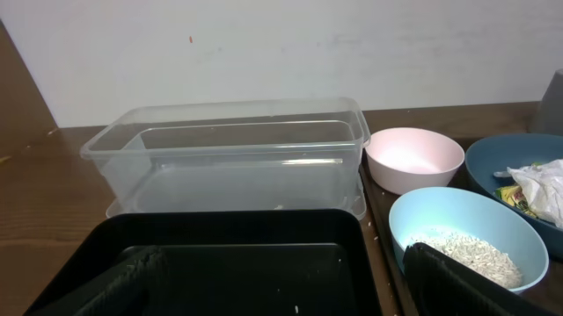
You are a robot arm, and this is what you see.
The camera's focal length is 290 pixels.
Splitting the photo down the middle, which half would be safe to throw away if the part of the light-blue bowl seen at (433, 207) is needed, left or right?
Left
With sorted(objs, key=lambda o: -o.x), would the white napkin seen at (538, 179) appear after or before a detection at the image's centre column?
Before
